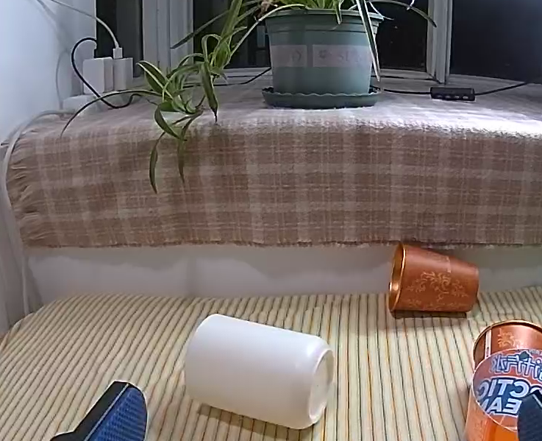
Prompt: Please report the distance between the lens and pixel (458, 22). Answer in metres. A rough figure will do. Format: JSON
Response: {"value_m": 1.06}

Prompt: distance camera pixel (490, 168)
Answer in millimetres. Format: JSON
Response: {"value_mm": 433}

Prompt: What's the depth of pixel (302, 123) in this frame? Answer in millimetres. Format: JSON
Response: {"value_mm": 440}

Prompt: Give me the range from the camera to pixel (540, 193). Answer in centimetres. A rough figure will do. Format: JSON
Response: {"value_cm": 44}

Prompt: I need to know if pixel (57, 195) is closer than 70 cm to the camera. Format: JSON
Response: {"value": true}

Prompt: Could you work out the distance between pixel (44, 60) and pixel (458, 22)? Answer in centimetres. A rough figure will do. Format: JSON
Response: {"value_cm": 100}

